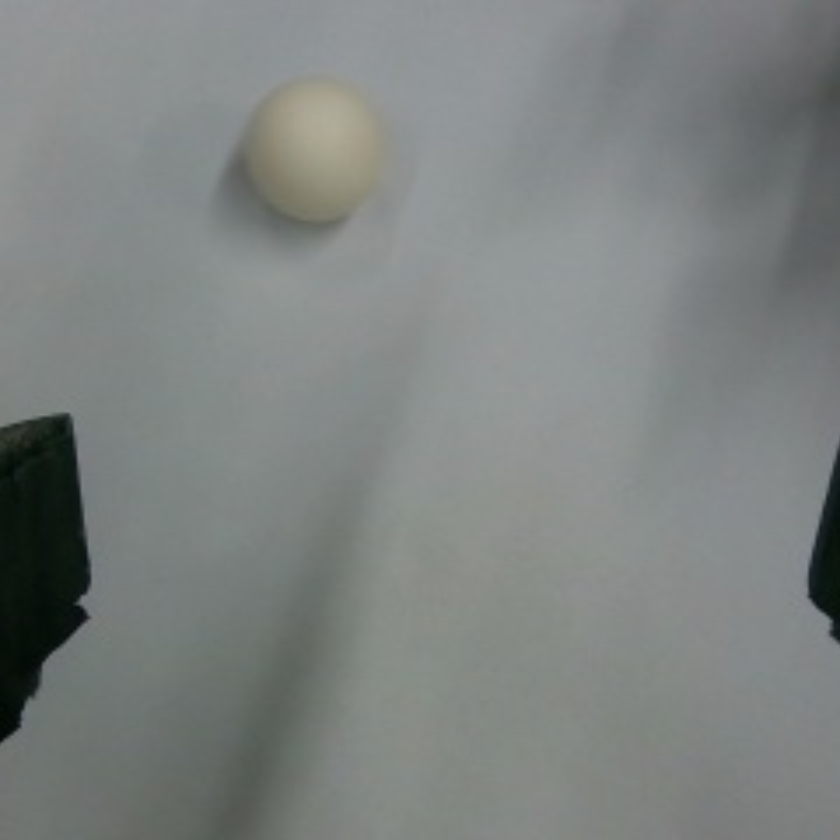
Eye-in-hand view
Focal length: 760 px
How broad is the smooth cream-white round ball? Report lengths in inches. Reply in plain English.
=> A grasp on the smooth cream-white round ball requires a jaw opening of about 1.5 in.
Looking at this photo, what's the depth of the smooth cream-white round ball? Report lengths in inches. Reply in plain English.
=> From the lens, the smooth cream-white round ball is about 8.1 in away.
